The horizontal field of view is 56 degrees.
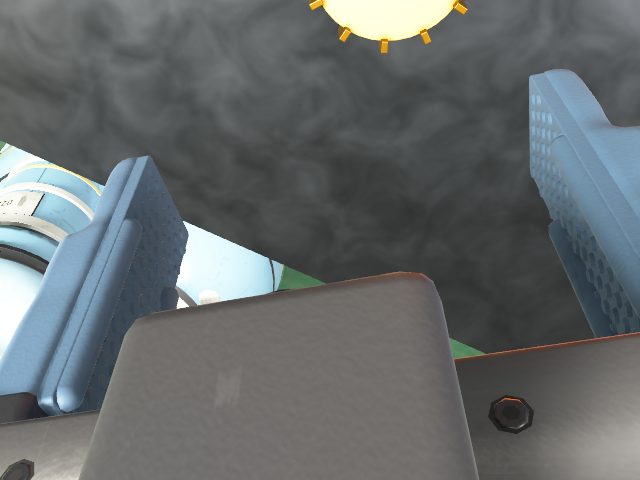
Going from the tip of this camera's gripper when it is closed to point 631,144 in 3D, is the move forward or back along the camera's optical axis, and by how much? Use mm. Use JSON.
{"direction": "back", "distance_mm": 45}

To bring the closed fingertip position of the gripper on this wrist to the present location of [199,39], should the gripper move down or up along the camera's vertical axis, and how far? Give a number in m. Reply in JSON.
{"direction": "up", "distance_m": 0.145}

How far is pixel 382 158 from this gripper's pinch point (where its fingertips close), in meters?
0.420

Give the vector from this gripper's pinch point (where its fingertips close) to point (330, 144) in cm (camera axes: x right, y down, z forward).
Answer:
(0.4, -6.9, 40.2)

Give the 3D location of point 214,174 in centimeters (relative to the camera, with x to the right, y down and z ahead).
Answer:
(-10.2, -6.3, 58.0)

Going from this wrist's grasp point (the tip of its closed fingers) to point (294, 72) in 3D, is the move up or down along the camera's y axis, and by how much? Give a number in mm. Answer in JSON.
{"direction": "up", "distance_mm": 123}

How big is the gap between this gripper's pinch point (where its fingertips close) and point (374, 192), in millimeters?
442

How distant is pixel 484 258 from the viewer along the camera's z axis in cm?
65.4

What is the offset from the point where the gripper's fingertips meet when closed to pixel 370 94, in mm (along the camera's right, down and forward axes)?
(39, -107, 369)

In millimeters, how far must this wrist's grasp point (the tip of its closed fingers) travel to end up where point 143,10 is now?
388

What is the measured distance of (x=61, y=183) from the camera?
79.2 cm

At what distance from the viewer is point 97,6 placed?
47.6 cm

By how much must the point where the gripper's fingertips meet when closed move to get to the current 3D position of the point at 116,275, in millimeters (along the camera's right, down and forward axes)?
(-47, 28, -35)

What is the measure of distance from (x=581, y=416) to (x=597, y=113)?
0.079 m

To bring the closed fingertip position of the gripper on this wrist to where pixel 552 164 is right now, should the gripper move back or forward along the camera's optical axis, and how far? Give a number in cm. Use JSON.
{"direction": "back", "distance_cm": 2.5}

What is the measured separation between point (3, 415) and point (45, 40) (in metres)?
0.475

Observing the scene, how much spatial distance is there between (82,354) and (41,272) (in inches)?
25.03

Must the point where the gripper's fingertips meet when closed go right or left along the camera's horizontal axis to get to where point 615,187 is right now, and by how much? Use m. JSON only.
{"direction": "right", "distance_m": 0.046}

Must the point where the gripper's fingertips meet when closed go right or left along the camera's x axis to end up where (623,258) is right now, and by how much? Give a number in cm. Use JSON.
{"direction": "right", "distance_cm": 4.2}

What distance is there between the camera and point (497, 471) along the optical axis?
0.062 m
